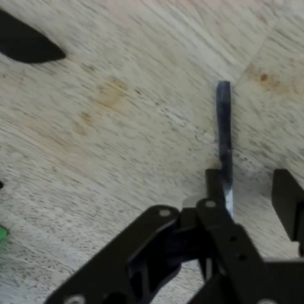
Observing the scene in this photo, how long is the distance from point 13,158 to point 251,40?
138 mm

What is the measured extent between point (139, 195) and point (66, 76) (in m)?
0.074

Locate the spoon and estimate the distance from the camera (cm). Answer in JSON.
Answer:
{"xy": [224, 122], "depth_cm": 14.9}

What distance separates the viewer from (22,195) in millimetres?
190

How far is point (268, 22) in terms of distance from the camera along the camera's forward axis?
130mm

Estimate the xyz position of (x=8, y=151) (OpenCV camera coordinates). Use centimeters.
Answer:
(-7.6, 0.0, 17.8)

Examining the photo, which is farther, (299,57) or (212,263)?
(299,57)

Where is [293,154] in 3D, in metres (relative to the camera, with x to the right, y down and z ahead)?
(0.074, 0.001, 0.154)

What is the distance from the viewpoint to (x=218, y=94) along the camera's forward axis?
14.4 cm

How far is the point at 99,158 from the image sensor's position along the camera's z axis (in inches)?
6.77

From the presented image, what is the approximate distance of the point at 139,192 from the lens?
178mm

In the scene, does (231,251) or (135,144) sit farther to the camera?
(135,144)

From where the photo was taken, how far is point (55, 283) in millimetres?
219

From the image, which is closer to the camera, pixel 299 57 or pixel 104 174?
pixel 299 57

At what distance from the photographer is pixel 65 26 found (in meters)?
0.145

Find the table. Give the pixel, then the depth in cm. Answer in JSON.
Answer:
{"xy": [138, 147], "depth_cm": 16.6}

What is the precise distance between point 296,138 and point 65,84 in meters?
0.118

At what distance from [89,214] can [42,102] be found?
2.73 inches

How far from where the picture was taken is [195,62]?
142 millimetres
